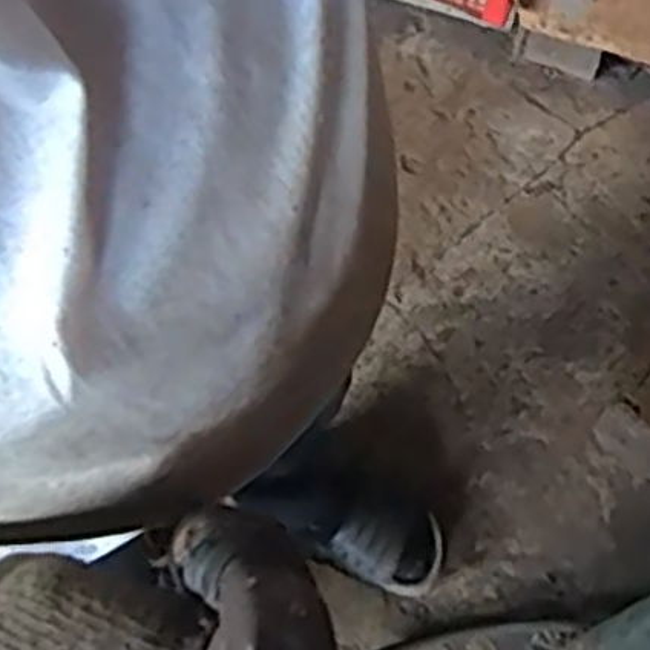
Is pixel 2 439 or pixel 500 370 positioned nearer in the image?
pixel 2 439

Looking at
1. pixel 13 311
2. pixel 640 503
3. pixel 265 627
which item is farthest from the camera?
pixel 640 503

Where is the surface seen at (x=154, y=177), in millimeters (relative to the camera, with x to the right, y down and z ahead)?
(-45, -40, 281)

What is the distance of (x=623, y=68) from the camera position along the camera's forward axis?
1476mm

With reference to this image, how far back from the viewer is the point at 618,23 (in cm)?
132.3

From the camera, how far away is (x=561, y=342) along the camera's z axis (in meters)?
1.338

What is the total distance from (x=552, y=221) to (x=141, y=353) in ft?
3.836

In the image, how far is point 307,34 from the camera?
0.972ft

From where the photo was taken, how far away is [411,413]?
4.312ft

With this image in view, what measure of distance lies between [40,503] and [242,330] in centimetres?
8.2

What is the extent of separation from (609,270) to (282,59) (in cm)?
113.7

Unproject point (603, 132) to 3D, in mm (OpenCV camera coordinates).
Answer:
(402, -277, 1459)

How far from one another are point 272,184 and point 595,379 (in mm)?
1077

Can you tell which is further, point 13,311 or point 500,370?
point 500,370

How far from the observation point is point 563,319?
1350 millimetres

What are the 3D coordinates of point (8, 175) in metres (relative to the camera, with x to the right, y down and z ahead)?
(-0.078, -0.038, 0.265)

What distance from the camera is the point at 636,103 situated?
1.477 m

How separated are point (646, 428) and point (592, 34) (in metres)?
0.550

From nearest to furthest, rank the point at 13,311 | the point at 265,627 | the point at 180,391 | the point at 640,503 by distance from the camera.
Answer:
the point at 265,627 < the point at 13,311 < the point at 180,391 < the point at 640,503

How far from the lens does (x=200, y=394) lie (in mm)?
324

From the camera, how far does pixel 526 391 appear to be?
1313 millimetres

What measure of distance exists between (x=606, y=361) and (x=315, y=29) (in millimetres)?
1095
